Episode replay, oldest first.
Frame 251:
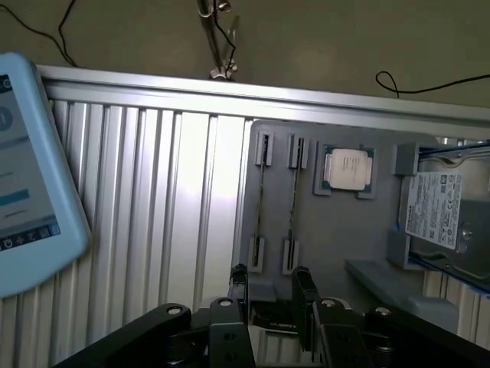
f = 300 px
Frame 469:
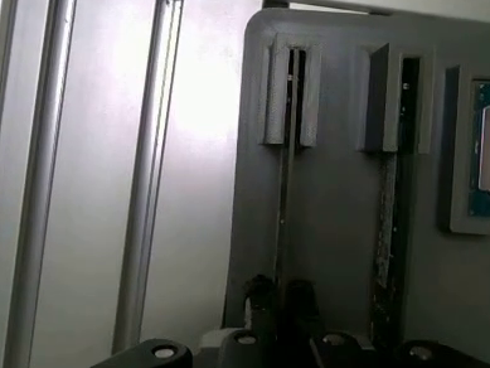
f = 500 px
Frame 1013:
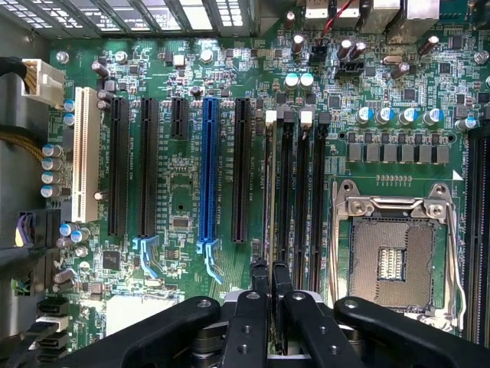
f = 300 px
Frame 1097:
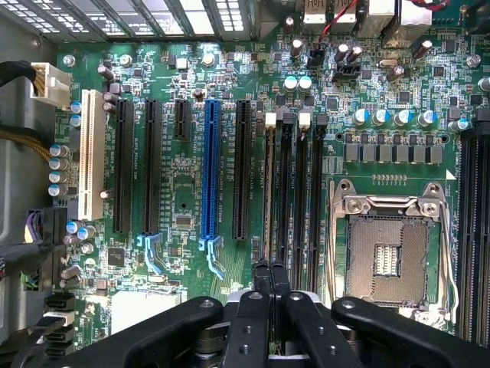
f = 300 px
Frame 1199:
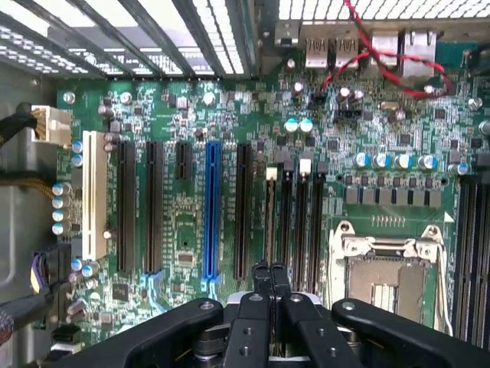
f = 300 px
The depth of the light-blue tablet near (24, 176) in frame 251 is 29 cm.
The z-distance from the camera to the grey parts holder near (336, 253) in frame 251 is 33 cm.
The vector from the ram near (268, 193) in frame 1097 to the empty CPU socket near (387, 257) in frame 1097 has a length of 9 cm.
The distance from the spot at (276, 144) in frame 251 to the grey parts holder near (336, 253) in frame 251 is 14 cm.
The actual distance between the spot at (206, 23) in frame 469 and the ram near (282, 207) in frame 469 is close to 8 cm.
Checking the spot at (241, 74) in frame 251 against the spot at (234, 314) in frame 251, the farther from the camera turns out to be the spot at (241, 74) in frame 251.
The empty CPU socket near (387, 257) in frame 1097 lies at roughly 19 cm from the camera.
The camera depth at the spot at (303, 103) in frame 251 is 34 cm.
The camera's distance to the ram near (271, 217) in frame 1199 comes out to 20 cm.
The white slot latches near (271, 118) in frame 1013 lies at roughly 18 cm from the camera.
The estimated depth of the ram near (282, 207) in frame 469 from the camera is 18 cm.
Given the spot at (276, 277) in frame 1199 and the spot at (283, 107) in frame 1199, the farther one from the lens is the spot at (283, 107) in frame 1199.
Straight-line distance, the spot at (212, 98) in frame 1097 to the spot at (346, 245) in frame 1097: 13 cm.
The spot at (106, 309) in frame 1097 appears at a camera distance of 21 cm.
